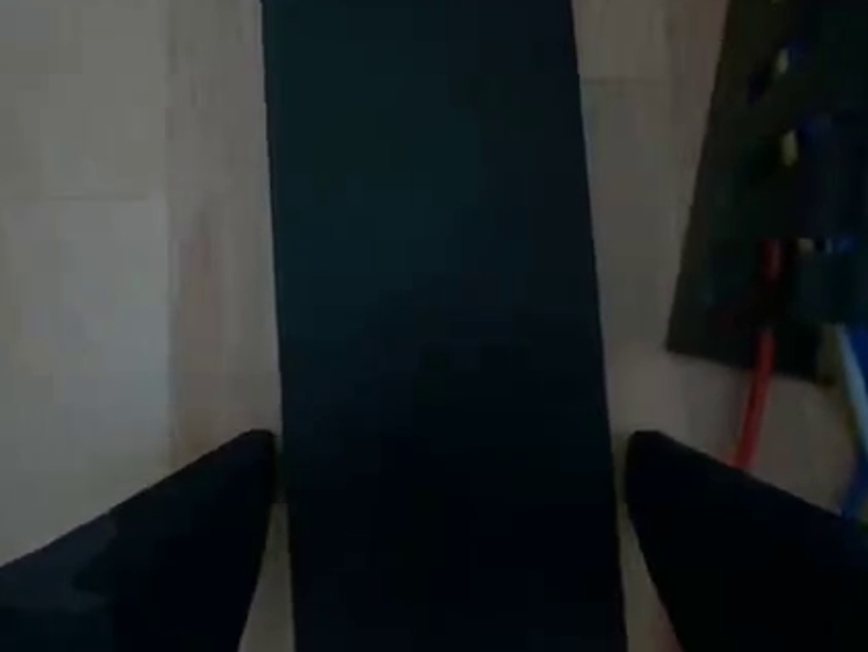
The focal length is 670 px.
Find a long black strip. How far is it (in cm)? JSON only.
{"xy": [450, 463], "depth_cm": 10.2}
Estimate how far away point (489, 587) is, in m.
0.101
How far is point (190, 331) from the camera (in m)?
0.115
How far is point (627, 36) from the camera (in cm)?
11.3
